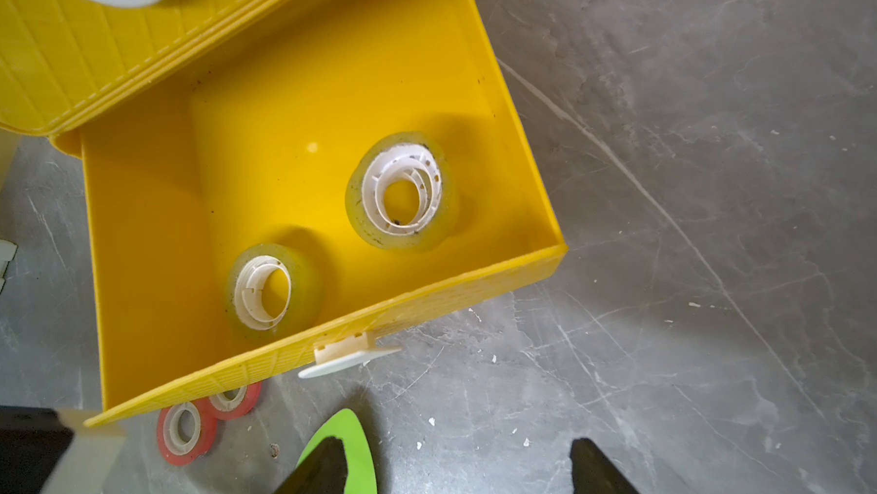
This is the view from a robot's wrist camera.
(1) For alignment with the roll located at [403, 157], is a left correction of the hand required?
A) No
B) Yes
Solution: B
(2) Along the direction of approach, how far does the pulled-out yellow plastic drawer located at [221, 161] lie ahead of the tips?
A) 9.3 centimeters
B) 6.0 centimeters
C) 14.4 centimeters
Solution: C
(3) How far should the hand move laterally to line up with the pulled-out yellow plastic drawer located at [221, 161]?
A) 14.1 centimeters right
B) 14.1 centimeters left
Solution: B
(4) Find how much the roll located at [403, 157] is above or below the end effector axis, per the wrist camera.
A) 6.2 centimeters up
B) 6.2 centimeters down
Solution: A
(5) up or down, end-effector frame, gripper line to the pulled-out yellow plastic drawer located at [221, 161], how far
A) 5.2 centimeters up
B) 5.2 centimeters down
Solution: A
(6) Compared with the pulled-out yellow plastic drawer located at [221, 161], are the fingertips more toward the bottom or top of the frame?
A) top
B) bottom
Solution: B
